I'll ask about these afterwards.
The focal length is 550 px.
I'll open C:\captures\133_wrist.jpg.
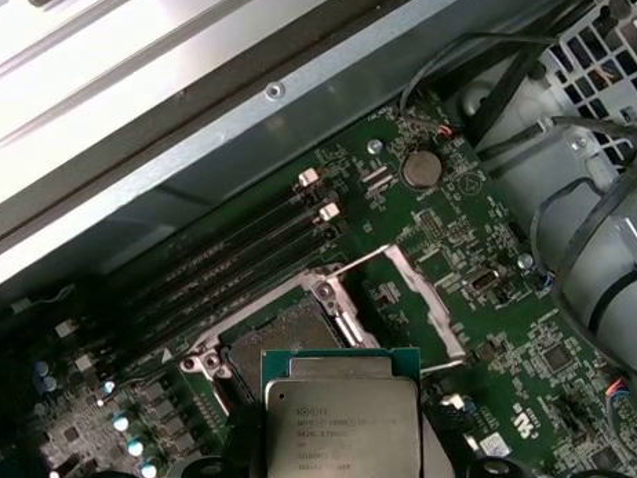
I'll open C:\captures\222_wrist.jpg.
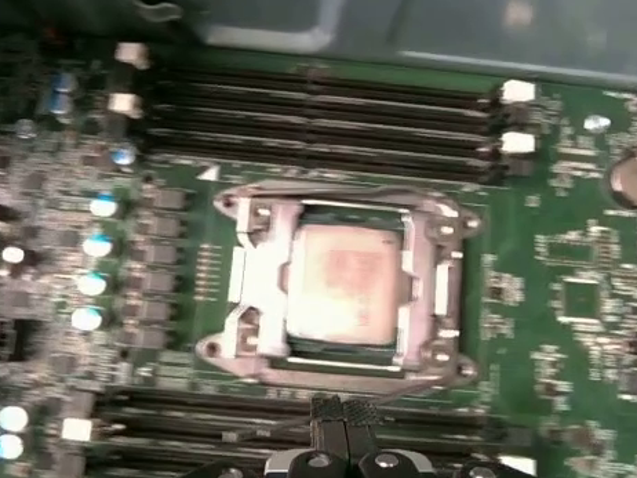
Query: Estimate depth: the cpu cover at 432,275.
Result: roughly 20.5 cm
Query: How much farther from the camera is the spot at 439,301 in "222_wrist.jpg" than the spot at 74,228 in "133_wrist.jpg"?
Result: 5.5 cm
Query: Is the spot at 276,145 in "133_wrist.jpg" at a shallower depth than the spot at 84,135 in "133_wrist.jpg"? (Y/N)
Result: Y
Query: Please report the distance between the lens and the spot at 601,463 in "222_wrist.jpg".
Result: roughly 20.7 cm
